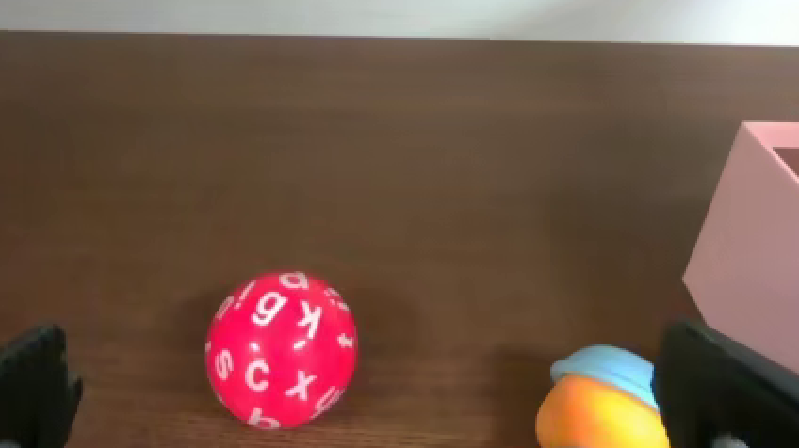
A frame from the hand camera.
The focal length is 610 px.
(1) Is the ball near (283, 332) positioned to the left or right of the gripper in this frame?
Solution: Left
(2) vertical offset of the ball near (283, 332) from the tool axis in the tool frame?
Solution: Down 3.7in
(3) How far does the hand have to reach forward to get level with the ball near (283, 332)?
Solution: 4.1in
